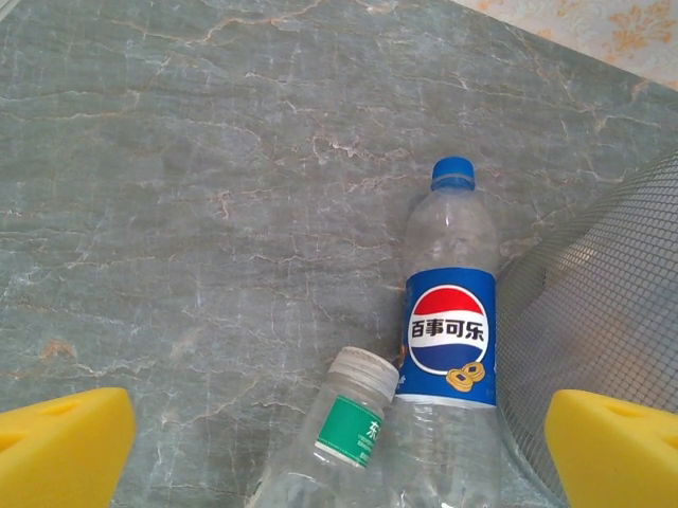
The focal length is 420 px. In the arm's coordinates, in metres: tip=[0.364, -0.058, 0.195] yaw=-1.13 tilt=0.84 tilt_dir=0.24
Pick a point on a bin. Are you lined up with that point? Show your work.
Bin: at (604, 307)
Spot straight below the gripper: (282, 412)
Offset right in the picture ≈ 0.142 m
Offset up in the picture ≈ 0.045 m
Picture right, in the arm's axes = (cos(yaw), sin(yaw)) = (cos(-1.13), sin(-1.13)) = (0.427, -0.904)
Picture up, in the arm's axes = (-sin(yaw), cos(yaw)) = (0.904, 0.427)
Move = offset right × picture right + offset up × picture up = 0.142 × (0.427, -0.904) + 0.045 × (0.904, 0.427) = (0.101, -0.109) m
Goal = tip + move = (0.364, -0.058) + (0.101, -0.109) = (0.465, -0.167) m
Distance to move = √(0.101² + (-0.109)²) = 0.149 m
Lined up (within 0.02 m)? 0.149 ≥ 0.02, so no
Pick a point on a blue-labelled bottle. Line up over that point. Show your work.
Blue-labelled bottle: at (449, 339)
Spot straight below the gripper: (282, 412)
Offset right in the picture ≈ 0.090 m
Offset up in the picture ≈ 0.038 m
Picture right, in the arm's axes = (cos(yaw), sin(yaw)) = (cos(-1.13), sin(-1.13)) = (0.427, -0.904)
Picture up, in the arm's axes = (-sin(yaw), cos(yaw)) = (0.904, 0.427)
Move = offset right × picture right + offset up × picture up = 0.090 × (0.427, -0.904) + 0.038 × (0.904, 0.427) = (0.073, -0.065) m
Goal = tip + move = (0.364, -0.058) + (0.073, -0.065) = (0.437, -0.123) m
Distance to move = √(0.073² + (-0.065)²) = 0.098 m
Lined up before the move (within 0.02 m)? 0.098 ≥ 0.02, so no
